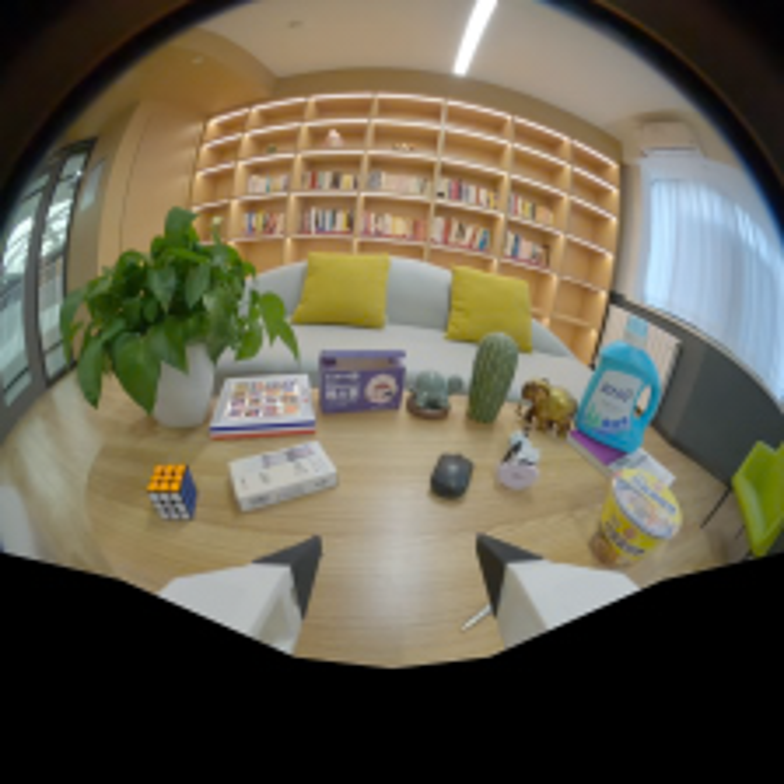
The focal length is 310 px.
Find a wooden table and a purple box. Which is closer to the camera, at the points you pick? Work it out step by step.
Wooden table: pixel (376, 526), depth ≈ 35.6 cm
Purple box: pixel (362, 379), depth ≈ 56.7 cm
Depths: 35.6 < 56.7
Closer to the camera: wooden table
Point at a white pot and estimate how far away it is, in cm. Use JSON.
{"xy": [183, 393], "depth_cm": 42.1}
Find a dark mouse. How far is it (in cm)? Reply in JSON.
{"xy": [453, 474], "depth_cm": 41.7}
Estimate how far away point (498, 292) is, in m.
1.29
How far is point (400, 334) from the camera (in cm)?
128.9
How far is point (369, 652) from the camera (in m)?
0.21
